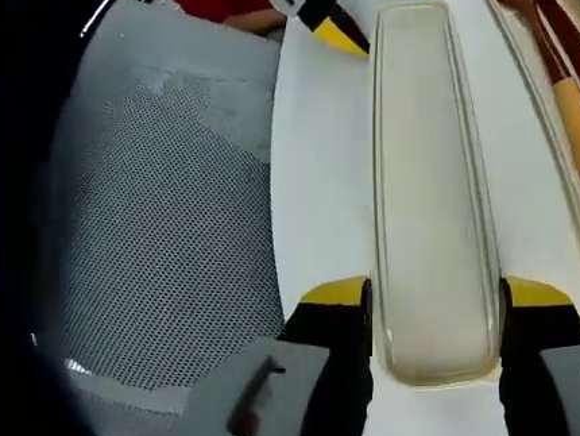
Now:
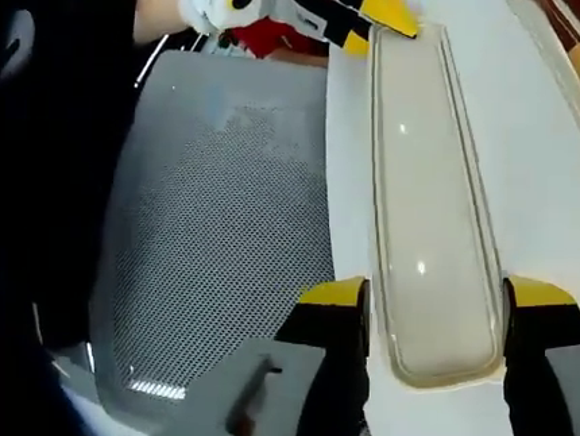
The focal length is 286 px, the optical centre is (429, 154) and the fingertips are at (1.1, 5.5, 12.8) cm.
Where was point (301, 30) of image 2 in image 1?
[275, 2]
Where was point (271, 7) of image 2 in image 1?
out of view
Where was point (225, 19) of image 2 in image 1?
out of view
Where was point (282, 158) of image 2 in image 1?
[228, 138]
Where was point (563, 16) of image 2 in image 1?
[554, 47]
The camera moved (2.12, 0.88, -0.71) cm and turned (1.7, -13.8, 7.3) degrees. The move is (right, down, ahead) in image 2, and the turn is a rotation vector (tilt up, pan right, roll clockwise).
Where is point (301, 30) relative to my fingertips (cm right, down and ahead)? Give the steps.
Same point in image 1: (275, 2)
Lens distortion: too large to triangulate
Depth by eye: about 20.8 cm
Right of the camera: about -10.8 cm
Down from the camera: about -10.5 cm
Offset = (right, down, depth) - fingertips = (-10.8, -10.5, 20.8) - (1.1, 5.5, 12.8) = (-11.9, -16.0, 8.0) cm
Between the fingers? no
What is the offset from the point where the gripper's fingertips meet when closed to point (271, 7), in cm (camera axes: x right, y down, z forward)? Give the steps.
Same point in image 1: out of view, so can't triangulate
Depth by eye: about 19.3 cm
Right of the camera: about -13.4 cm
Down from the camera: about -12.5 cm
Offset = (right, down, depth) - fingertips = (-13.4, -12.5, 19.3) - (1.1, 5.5, 12.8) = (-14.5, -18.0, 6.5) cm
Between the fingers? no
